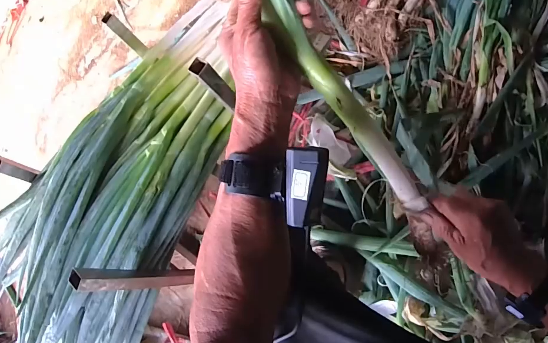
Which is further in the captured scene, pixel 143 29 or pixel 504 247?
pixel 143 29

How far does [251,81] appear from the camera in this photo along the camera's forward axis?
1.036 feet

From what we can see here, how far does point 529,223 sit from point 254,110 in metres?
0.714

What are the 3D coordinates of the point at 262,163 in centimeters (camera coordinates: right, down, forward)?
(-1.0, -0.7, 32.1)

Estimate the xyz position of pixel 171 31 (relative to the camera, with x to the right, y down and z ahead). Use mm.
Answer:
(-239, -294, 733)

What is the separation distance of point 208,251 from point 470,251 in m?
0.269

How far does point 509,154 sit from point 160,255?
0.762 metres

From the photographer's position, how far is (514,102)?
0.691 meters

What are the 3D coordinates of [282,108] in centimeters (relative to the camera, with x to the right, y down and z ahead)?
(0.8, -5.8, 33.3)

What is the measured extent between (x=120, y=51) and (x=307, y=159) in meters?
1.151

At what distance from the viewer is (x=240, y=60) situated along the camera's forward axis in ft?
1.033

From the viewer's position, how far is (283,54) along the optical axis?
0.338 meters

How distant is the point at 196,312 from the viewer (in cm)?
30.7

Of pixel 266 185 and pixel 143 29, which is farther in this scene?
pixel 143 29

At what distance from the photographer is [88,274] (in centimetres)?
47.3

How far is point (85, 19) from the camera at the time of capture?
51.29 inches

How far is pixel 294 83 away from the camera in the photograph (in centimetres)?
34.0

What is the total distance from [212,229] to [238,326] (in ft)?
0.295

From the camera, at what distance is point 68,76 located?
1270mm

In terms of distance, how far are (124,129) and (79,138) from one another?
100 mm
